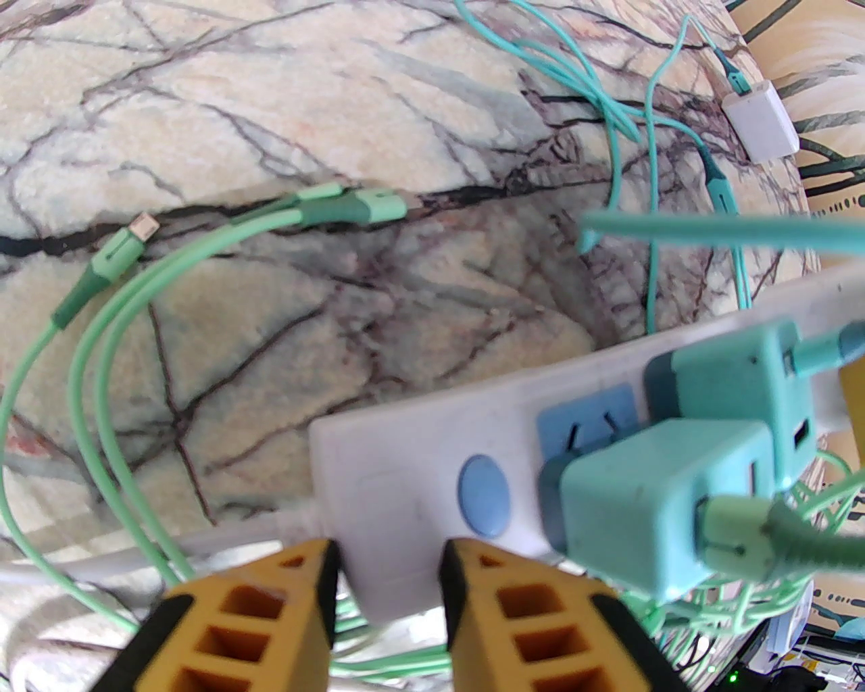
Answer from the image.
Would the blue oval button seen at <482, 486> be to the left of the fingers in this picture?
no

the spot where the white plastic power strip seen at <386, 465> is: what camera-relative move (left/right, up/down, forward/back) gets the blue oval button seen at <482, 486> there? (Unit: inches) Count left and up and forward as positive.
(0.9, 0.3, -0.1)

